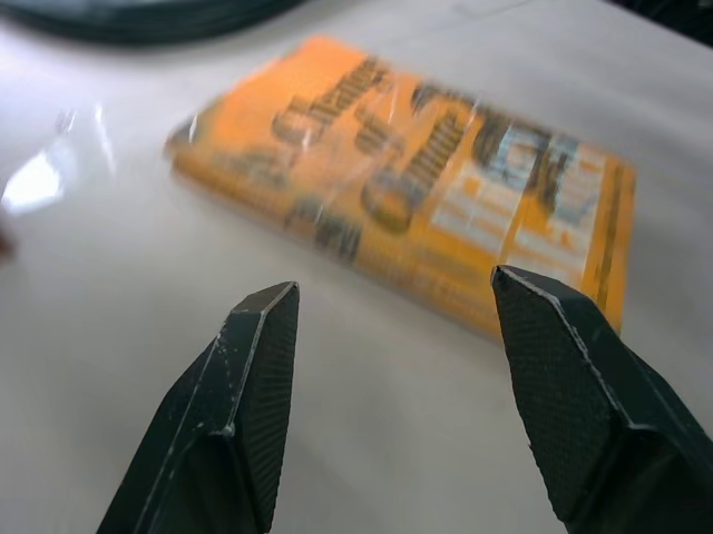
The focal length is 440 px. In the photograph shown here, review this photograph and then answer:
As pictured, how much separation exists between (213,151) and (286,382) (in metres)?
0.125

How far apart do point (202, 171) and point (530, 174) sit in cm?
14.6

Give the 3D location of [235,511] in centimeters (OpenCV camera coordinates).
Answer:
(-1.8, 3.6, 6.4)

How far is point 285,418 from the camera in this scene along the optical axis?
0.080 m

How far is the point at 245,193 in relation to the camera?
16.7 centimetres

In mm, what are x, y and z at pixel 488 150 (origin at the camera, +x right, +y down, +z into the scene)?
(63, -57, 209)

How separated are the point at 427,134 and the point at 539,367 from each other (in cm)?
15.5

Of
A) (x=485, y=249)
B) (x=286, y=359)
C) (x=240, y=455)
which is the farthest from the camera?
(x=485, y=249)

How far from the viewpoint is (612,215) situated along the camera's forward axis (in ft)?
0.653

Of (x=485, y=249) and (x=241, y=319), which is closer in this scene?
(x=241, y=319)

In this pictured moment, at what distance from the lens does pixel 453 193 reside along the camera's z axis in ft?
0.610

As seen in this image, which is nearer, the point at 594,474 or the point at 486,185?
the point at 594,474

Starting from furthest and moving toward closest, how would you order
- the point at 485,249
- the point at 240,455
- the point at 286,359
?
1. the point at 485,249
2. the point at 286,359
3. the point at 240,455

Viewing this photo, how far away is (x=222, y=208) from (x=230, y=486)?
0.420 ft

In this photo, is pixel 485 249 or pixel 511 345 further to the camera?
pixel 485 249

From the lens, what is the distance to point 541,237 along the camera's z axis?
0.592 feet

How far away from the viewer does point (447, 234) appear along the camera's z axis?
17.0cm

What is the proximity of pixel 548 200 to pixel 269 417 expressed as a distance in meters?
0.169

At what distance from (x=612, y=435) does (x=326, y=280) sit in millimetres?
112

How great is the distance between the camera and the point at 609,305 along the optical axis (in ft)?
0.544

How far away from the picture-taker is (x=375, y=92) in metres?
0.222

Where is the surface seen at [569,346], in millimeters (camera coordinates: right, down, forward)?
(33, 12, 68)

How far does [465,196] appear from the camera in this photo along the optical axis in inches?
7.32
